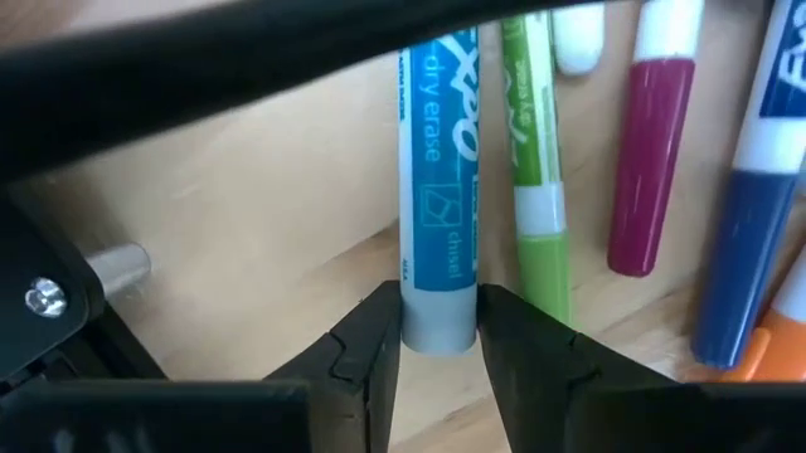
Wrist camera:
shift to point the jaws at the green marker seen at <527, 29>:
1.5 centimeters right / 6.6 centimeters up.
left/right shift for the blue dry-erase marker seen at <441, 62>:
0.3 centimeters left.
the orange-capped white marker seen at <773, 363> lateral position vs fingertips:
7.4 centimeters right.
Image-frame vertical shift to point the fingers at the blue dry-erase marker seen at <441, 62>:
Up.
